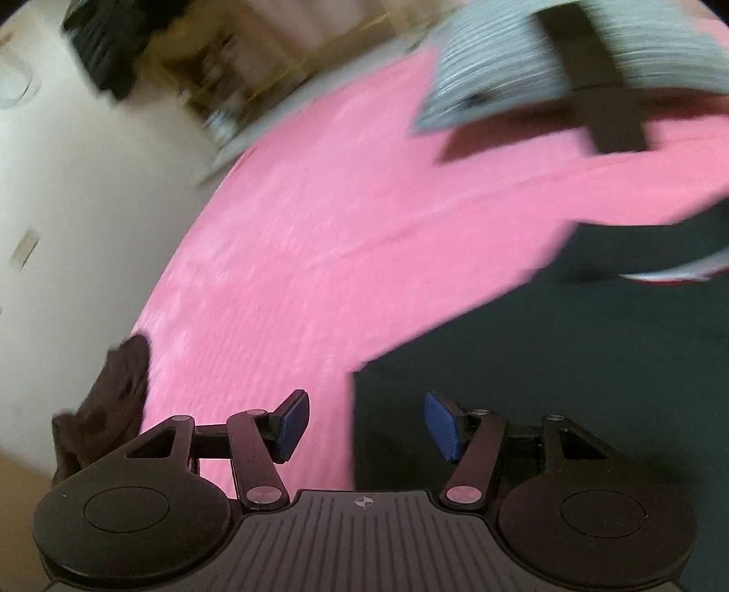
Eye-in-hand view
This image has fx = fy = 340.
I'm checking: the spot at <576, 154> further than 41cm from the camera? nope
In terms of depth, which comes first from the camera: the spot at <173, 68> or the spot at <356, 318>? The spot at <356, 318>.
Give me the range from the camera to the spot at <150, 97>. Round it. 128cm or so.
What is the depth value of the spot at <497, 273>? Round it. I'd say 19cm.
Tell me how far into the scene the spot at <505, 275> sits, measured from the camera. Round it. About 19cm from the camera.
